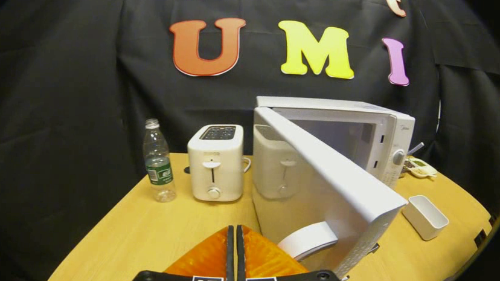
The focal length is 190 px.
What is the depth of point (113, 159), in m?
0.72
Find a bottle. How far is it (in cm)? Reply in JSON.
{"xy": [155, 145], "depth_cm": 41.0}
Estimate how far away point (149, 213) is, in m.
0.39
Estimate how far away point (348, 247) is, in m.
0.09
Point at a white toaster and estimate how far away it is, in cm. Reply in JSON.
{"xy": [214, 147], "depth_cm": 41.5}
